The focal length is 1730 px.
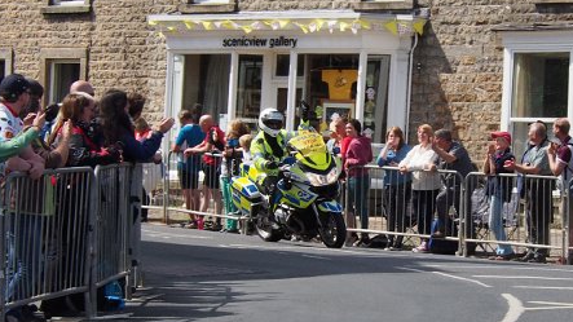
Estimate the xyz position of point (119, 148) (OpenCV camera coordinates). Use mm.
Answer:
(-1552, -120, 16152)

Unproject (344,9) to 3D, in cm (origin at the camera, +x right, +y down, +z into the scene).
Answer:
(115, -298, 3403)

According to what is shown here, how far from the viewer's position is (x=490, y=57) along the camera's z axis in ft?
106

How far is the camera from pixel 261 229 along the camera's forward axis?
84.2ft

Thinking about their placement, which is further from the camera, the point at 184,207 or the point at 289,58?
the point at 289,58

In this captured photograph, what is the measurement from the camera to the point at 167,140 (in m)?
35.6

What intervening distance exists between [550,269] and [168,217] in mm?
10348

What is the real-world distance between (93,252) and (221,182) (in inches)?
519

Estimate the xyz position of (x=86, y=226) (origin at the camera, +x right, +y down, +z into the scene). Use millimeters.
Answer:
(-1710, 564, 14811)

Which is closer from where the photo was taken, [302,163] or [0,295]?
[0,295]

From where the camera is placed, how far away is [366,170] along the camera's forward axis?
26.0 m

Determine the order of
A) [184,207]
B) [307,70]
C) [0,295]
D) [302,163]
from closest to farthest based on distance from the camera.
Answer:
1. [0,295]
2. [302,163]
3. [184,207]
4. [307,70]

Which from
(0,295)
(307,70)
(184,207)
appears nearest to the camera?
(0,295)

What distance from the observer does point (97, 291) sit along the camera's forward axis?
15.5 m

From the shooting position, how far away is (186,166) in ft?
95.4

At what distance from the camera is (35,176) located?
13.8 meters

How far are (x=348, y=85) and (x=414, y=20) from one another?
2.29 metres

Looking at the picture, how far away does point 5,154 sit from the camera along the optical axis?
13618 mm

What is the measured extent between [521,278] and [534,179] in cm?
419

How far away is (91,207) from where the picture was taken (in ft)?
49.1

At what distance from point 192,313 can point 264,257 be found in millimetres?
6418

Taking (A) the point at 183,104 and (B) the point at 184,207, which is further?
(A) the point at 183,104

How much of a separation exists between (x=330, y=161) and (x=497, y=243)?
8.99 feet
